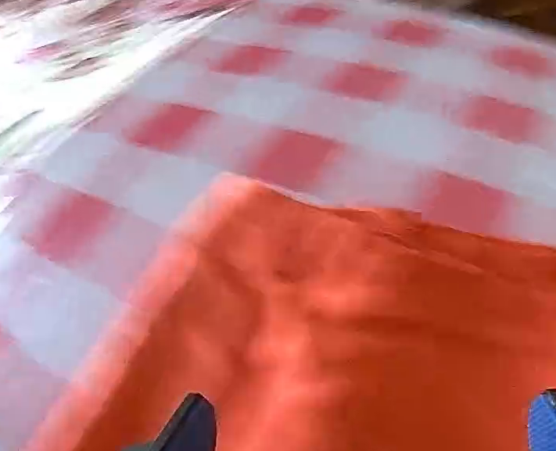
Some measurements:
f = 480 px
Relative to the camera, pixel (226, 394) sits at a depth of 19.8 centimetres.
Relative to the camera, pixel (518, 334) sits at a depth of 18.5 centimetres.
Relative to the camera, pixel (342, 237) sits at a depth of 22.9 centimetres.
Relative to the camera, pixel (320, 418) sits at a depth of 17.5 centimetres.
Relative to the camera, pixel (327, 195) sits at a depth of 28.8 centimetres.
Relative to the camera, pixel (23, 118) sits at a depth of 84.7 centimetres.
